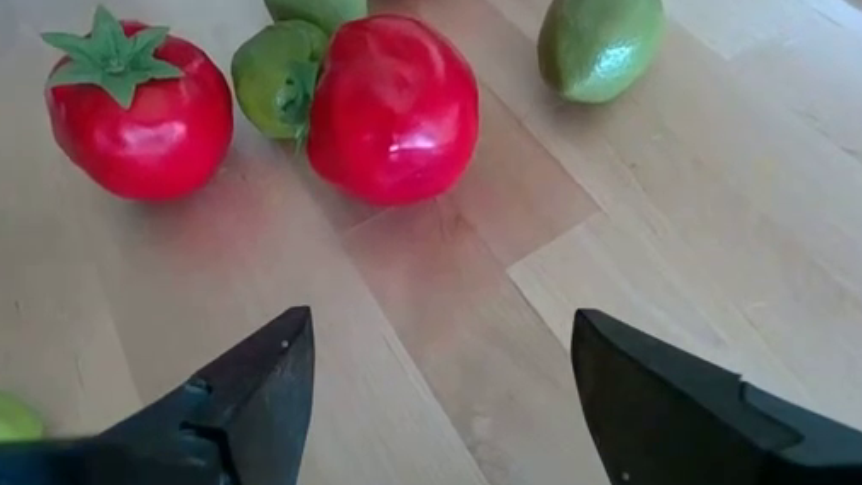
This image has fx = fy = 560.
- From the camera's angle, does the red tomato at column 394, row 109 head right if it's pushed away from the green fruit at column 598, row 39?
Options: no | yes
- no
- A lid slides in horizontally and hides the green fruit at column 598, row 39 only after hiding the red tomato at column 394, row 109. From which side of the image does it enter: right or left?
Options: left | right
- left
